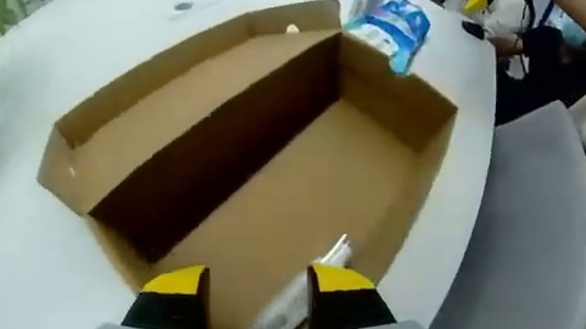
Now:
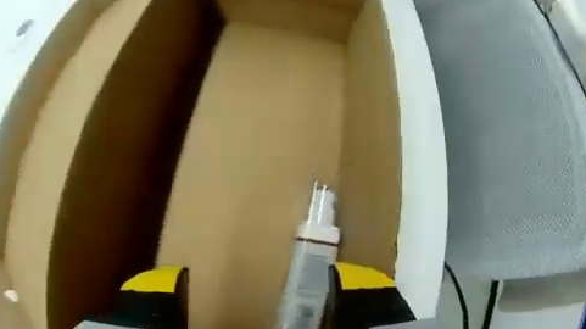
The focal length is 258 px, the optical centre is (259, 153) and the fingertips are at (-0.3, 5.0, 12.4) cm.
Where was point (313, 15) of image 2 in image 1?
[403, 120]
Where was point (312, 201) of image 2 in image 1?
[334, 248]
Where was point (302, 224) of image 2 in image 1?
[318, 259]
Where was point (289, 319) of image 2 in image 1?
[264, 320]
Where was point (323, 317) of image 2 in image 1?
[296, 327]
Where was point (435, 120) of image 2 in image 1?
[458, 236]
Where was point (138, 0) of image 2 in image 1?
[285, 49]
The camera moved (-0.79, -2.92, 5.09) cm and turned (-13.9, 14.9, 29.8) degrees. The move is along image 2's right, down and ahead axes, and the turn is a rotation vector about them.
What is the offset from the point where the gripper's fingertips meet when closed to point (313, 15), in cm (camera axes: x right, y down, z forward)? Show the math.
Match in image 1: (403, 120)
Lens distortion: too large to triangulate
Estimated depth ≈ 21.3 cm
Right of the camera ≈ 5.1 cm
Down from the camera ≈ -12.9 cm
Offset = (right, down, depth) - fingertips = (5.1, -12.9, 21.3) - (-0.3, 5.0, 12.4) = (5.4, -17.9, 8.9) cm
Between the fingers? no
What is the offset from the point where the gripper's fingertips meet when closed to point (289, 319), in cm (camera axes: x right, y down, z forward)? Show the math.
Match in image 1: (264, 320)
Lens distortion: too large to triangulate
Estimated depth ≈ 13.3 cm
Right of the camera ≈ 1.8 cm
Down from the camera ≈ 10.2 cm
Offset = (right, down, depth) - fingertips = (1.8, 10.2, 13.3) - (-0.3, 5.0, 12.4) = (2.1, 5.2, 0.9) cm
Between the fingers? no
